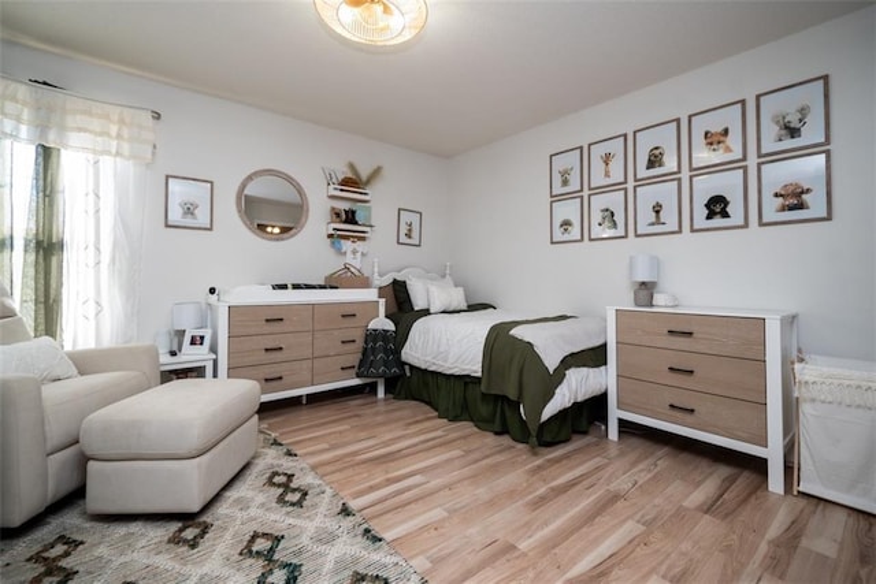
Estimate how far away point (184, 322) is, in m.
2.669
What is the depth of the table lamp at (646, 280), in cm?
263.3
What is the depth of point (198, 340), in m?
2.613
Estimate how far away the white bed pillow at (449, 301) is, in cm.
352.0
